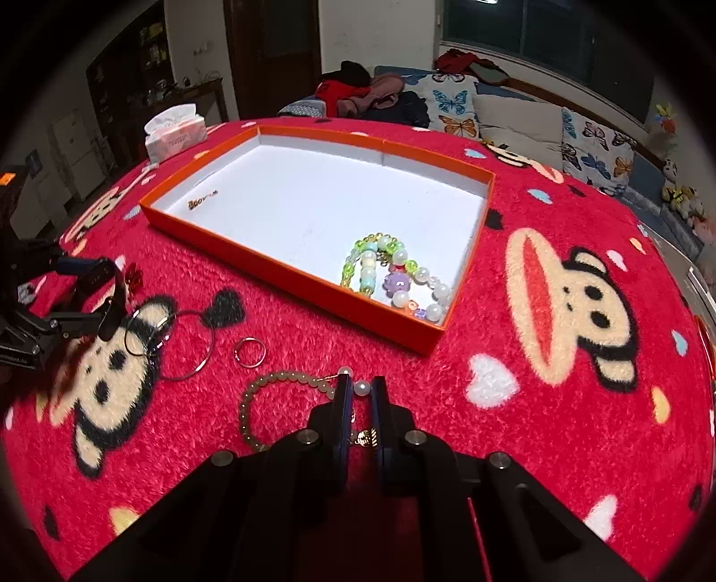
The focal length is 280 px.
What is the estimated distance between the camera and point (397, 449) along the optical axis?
0.08 m

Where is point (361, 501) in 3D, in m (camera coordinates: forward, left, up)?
(0.098, -0.001, -0.083)

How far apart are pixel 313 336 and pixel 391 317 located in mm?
47

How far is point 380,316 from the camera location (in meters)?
0.13

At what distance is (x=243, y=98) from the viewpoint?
68.46 inches

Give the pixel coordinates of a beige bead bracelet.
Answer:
(246, 401)

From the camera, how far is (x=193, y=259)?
0.19 metres

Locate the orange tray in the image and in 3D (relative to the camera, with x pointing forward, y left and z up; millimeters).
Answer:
[295, 286], at (150, 36, 13)

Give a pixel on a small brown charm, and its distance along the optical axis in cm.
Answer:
[198, 201], 23.4 cm

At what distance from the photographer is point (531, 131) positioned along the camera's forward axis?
3.695 feet

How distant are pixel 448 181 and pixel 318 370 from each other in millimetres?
217

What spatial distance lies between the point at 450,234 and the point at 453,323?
8.0 centimetres

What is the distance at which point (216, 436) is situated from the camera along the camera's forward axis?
0.367 feet

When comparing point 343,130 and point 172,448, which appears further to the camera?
point 343,130

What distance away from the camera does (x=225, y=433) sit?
0.372 feet

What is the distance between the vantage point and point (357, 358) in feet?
0.47

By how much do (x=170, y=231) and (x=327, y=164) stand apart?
17.3cm

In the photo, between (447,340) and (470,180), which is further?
(470,180)

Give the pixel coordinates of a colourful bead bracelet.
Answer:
[393, 278]

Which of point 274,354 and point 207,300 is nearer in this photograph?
point 274,354

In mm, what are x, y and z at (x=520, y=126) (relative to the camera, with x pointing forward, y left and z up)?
(1136, -944, 1072)
